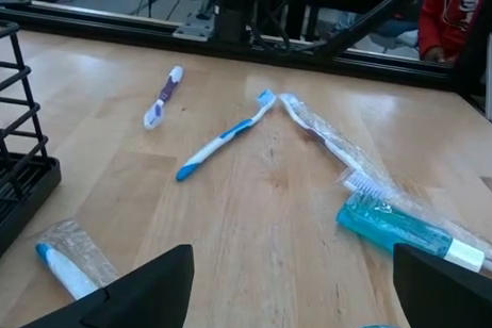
With x growing to the right, is centre_x minus the blue bottle located at column 367, row 214's x less than zero?
yes
Which side should I shove the blue bottle located at column 367, row 214 from, right or left, so it slides out of the frame across the closer side edge?
left
Does hugging the right side of the frame give more or less clearance from the white cap located at column 464, row 256 than hugging the left side?
less
